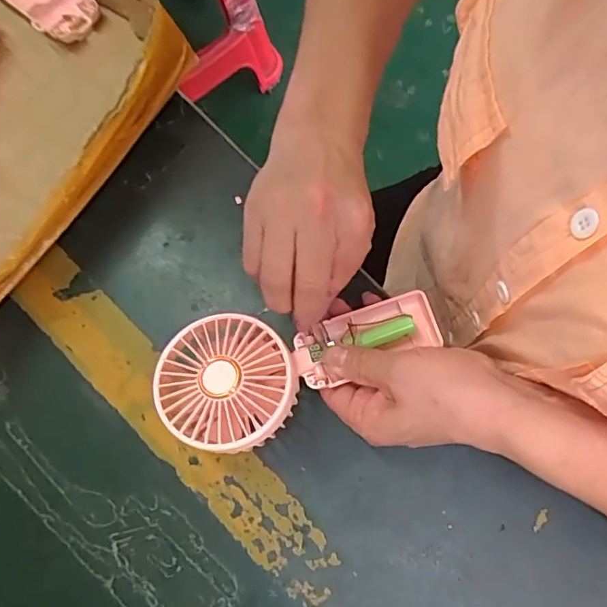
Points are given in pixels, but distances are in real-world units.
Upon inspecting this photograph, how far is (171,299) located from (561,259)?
276mm

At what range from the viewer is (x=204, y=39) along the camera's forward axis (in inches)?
54.74

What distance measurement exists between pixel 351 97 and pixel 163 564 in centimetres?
32.6

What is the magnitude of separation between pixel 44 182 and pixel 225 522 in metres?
0.285

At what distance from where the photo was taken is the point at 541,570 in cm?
31.2

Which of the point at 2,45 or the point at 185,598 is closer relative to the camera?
the point at 185,598

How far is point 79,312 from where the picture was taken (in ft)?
1.330

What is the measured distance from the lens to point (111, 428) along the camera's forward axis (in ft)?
1.244

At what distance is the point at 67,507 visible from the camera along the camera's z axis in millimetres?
362

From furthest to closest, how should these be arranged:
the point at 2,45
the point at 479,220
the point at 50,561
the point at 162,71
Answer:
the point at 2,45 > the point at 162,71 > the point at 50,561 > the point at 479,220

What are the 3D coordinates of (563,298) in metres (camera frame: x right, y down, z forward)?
(0.121, -0.002, 0.231)

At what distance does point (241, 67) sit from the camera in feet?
3.758

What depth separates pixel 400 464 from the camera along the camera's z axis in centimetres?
34.9

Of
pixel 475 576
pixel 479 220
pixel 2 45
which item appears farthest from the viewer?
pixel 2 45

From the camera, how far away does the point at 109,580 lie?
0.344 m

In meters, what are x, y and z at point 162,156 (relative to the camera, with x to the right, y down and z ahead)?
(-0.104, -0.109, 0.440)

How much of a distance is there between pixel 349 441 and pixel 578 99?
0.245 m

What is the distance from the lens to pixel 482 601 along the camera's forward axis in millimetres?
310

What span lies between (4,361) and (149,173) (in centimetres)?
17.1

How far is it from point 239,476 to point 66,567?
125mm

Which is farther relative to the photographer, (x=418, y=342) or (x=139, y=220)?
(x=139, y=220)

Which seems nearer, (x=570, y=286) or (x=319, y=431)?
(x=570, y=286)

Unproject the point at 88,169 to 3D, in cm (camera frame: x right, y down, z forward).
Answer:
(-13.7, -8.4, 38.2)
